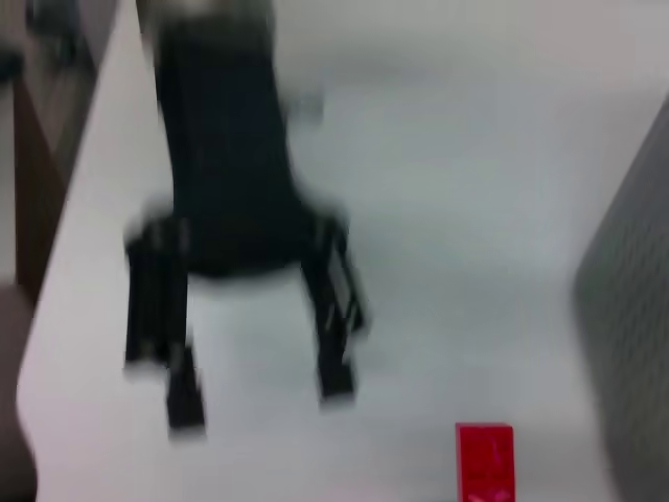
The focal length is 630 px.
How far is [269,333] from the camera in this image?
364 millimetres

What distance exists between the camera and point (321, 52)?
1.641 ft

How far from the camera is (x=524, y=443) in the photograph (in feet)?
1.105

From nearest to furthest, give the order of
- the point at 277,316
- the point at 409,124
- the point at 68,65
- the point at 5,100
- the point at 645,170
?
the point at 645,170, the point at 277,316, the point at 409,124, the point at 5,100, the point at 68,65

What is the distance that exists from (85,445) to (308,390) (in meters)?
0.116

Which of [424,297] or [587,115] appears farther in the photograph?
[587,115]

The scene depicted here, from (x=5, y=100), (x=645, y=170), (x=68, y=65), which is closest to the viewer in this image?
(x=645, y=170)

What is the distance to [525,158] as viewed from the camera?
1.477ft

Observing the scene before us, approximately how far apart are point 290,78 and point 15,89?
494 millimetres

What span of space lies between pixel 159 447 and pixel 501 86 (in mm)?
356

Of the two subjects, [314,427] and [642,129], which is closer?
[314,427]

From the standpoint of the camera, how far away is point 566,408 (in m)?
0.348

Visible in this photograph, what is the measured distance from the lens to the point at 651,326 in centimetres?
28.4

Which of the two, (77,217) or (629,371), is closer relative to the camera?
(629,371)

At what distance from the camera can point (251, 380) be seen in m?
0.347

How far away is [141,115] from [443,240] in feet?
0.758

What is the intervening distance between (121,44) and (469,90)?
271 mm

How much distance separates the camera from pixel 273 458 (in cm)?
32.5

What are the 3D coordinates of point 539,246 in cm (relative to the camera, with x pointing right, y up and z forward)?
(12.8, 0.6, 40.8)

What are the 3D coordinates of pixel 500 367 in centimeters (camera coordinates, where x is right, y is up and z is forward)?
(9.0, -6.4, 36.0)

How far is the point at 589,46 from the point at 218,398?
0.412 meters

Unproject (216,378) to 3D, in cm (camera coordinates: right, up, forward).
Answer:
(-6.8, -6.7, 34.7)

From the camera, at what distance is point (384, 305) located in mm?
377
